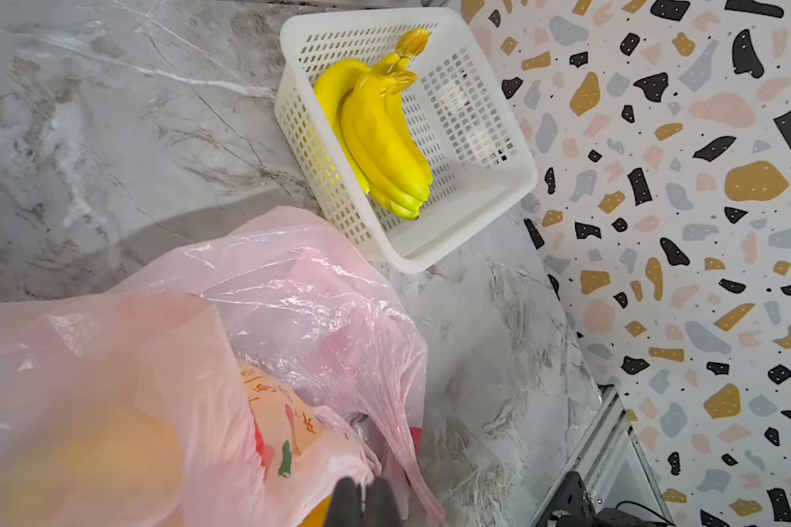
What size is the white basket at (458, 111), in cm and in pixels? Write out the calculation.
Actual size ≈ 26.4 cm
Opposite edges: (344, 12), (459, 245)
Size in the image = √((459 − 344)² + (245 − 12)²) = 260 px
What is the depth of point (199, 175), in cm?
44.7
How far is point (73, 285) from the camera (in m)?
0.355
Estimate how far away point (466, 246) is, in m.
0.674
